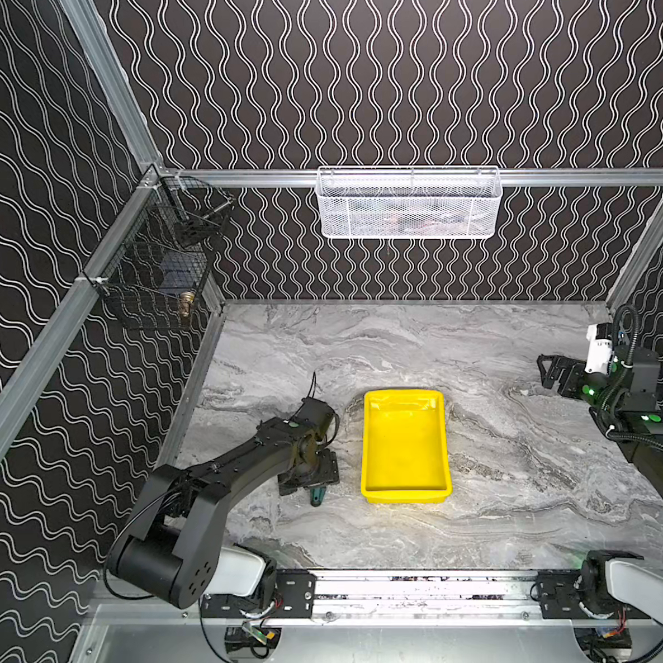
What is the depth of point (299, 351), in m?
1.12
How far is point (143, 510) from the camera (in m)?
0.42
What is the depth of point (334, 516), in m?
0.85
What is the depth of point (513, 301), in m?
1.27
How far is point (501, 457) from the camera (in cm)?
93.6
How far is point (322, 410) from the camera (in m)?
0.76
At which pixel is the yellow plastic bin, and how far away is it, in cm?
(406, 453), 92.7 cm
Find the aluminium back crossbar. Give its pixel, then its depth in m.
(170, 179), 0.928 m
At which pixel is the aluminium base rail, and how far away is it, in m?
(344, 598), 0.771 m
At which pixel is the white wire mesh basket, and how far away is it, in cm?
(408, 203), 61.6 cm
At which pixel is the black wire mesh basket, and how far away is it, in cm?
(162, 265), 92.5 cm
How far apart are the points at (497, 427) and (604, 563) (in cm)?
36.5
